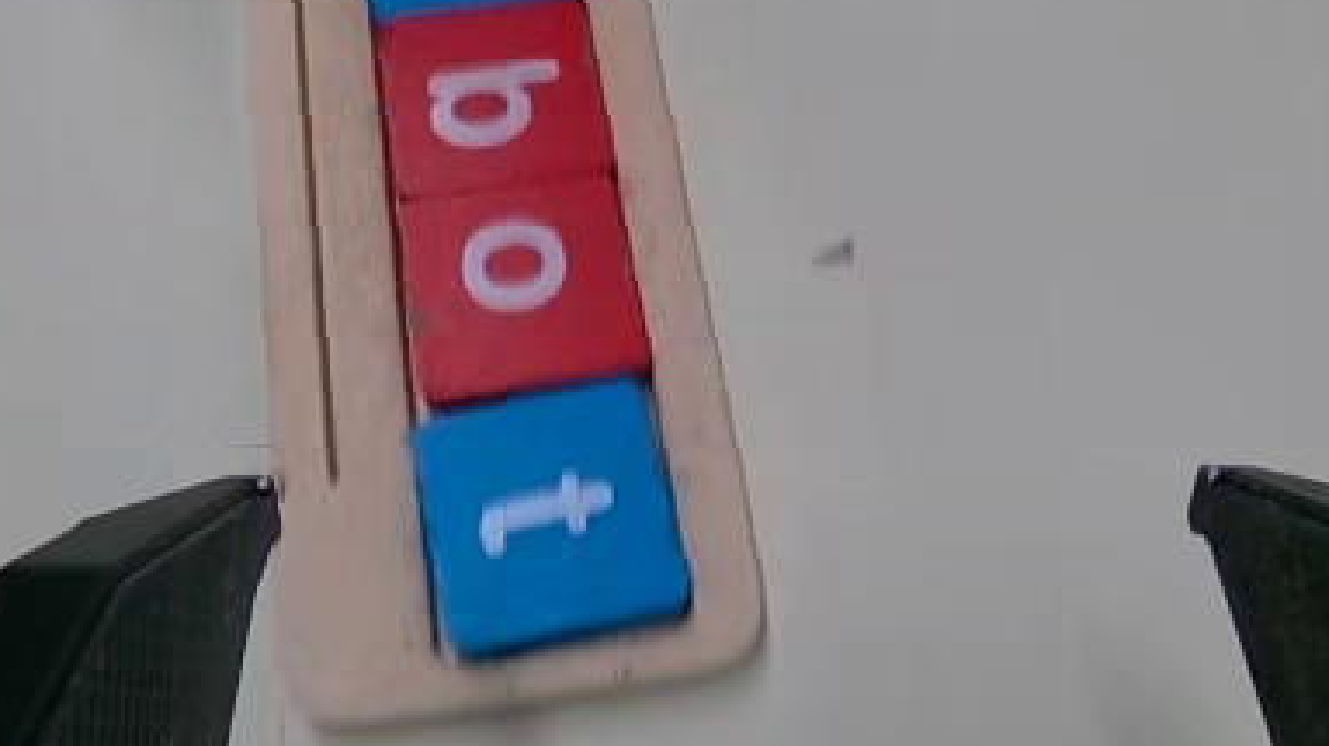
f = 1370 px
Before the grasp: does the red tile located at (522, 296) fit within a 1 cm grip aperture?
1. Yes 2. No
2
